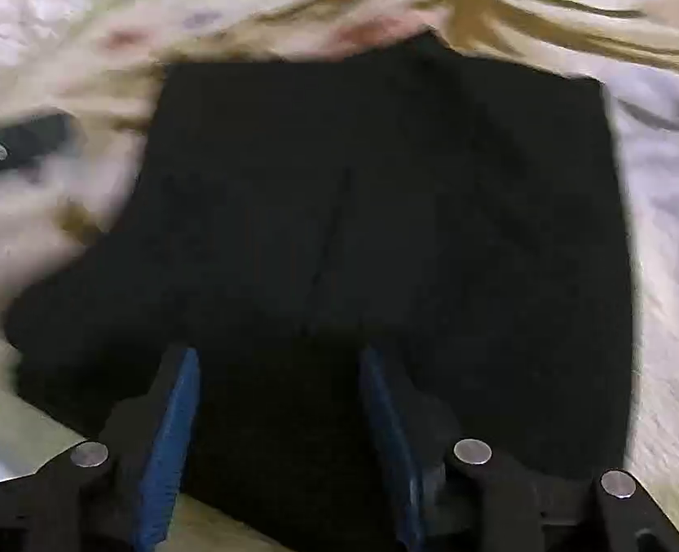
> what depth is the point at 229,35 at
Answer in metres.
0.34 m
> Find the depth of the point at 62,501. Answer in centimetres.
6 cm
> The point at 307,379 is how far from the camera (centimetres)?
14 cm
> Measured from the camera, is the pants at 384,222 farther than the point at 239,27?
no
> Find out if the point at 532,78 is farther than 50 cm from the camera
no
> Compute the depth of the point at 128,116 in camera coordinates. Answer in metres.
0.30 m
